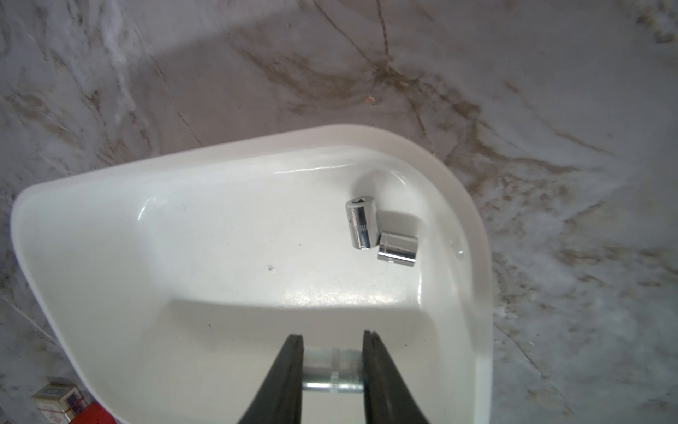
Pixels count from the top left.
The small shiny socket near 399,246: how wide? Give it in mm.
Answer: To grasp the small shiny socket near 399,246, the gripper must open about 21 mm.
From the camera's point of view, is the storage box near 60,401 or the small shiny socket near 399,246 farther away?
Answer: Of the two, the small shiny socket near 399,246 and the storage box near 60,401, the farther is the storage box.
